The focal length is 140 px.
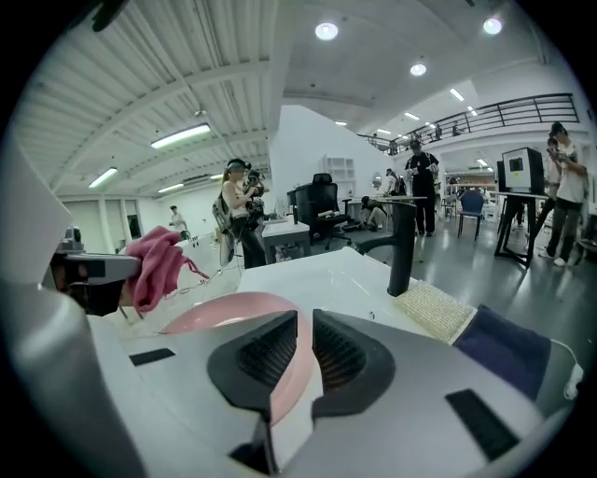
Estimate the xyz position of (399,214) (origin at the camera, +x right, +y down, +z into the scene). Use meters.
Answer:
(0.175, -0.049, 0.223)

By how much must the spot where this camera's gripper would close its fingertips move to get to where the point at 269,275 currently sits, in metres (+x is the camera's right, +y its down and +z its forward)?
(-0.098, 0.057, 0.331)

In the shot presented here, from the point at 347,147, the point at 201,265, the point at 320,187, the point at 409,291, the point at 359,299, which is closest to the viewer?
the point at 409,291

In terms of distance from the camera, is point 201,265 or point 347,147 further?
point 347,147

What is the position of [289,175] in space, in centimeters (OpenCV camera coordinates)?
(-28.5, -151.3, 303.9)

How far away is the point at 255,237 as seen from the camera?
1.560 metres

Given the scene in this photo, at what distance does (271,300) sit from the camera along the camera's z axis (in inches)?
10.01

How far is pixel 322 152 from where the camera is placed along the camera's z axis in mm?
3310

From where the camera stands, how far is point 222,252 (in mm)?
1617

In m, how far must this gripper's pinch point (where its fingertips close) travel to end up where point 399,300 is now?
0.229

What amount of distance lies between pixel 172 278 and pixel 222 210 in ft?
4.916

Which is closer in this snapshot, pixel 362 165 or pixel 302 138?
pixel 302 138

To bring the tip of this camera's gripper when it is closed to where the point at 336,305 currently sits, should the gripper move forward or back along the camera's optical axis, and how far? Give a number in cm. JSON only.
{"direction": "forward", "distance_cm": 18.6}

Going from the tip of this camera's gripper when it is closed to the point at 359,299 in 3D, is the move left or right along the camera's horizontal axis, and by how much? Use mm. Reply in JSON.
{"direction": "right", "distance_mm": 134}

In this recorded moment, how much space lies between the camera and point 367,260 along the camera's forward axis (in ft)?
1.368

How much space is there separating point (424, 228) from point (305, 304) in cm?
301.4

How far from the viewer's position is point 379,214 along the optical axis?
2.919 meters

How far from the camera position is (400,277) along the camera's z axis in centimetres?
24.2

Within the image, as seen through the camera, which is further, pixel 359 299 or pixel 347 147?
pixel 347 147

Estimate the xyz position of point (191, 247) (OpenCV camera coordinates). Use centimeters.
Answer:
(-253.5, 14.7, 276.4)

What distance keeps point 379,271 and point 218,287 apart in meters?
2.440

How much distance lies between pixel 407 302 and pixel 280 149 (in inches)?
136.78

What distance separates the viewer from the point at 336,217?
208.6cm

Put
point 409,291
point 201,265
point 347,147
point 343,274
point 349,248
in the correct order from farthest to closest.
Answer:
1. point 347,147
2. point 201,265
3. point 349,248
4. point 343,274
5. point 409,291

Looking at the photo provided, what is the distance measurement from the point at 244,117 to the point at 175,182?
10.822ft

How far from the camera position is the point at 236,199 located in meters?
1.384

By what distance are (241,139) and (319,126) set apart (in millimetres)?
2062
